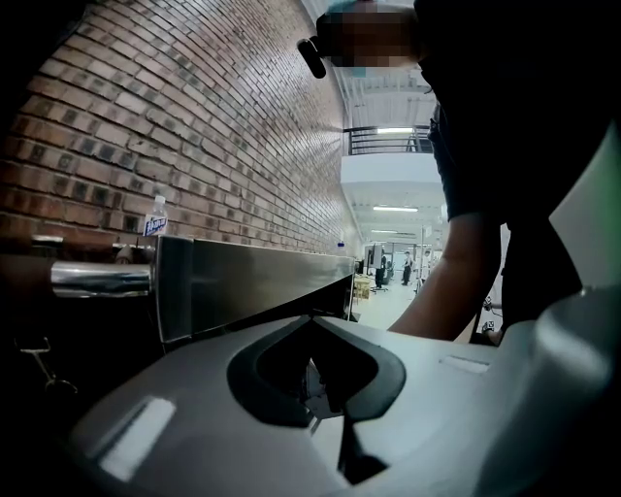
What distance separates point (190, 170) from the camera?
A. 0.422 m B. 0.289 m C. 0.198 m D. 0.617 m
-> A
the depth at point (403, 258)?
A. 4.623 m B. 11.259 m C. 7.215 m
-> A
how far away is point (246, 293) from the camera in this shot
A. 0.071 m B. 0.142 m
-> B
